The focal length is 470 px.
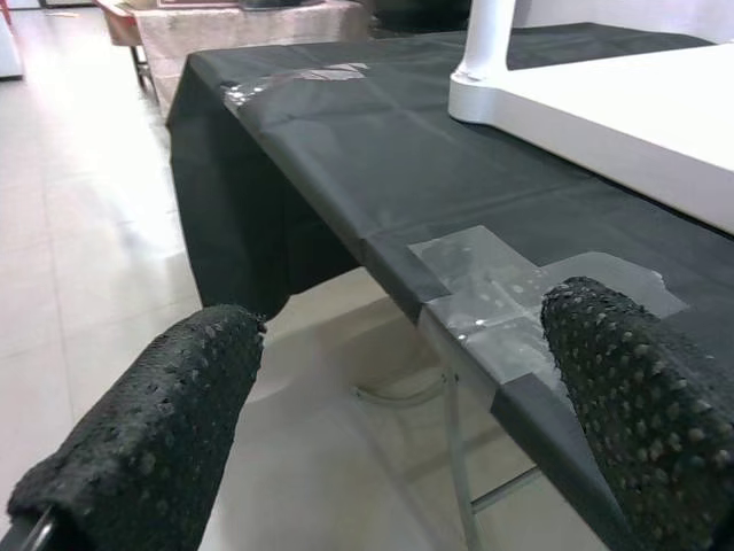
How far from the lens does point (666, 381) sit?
6.6 cm

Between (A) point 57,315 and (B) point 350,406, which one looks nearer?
(B) point 350,406

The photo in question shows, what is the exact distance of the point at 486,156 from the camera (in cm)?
40.3

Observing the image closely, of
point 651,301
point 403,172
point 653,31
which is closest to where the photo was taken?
point 651,301

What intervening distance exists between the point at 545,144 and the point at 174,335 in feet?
1.282

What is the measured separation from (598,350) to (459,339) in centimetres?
14.8

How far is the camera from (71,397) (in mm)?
1033

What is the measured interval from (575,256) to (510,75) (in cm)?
28.0

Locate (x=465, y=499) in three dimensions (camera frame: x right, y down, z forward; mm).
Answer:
(142, 368, 754)

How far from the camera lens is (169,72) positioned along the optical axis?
1.124 meters

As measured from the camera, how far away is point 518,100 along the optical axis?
42.1 cm

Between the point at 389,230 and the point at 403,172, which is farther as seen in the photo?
the point at 403,172

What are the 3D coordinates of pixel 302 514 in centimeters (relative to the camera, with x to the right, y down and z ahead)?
(-13.6, 43.7, 83.8)

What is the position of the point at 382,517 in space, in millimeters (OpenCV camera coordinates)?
(9, 442, 840)

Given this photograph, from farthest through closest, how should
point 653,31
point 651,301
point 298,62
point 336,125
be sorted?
point 653,31, point 298,62, point 336,125, point 651,301

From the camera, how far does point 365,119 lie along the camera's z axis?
467mm

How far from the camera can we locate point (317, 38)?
4.190 ft

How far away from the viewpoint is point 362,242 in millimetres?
301

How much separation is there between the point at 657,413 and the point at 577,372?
2.2 cm

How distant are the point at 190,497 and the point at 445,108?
19.45 inches

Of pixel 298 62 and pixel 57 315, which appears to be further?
pixel 57 315

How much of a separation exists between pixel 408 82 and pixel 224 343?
558 mm

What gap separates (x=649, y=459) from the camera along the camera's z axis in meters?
0.066
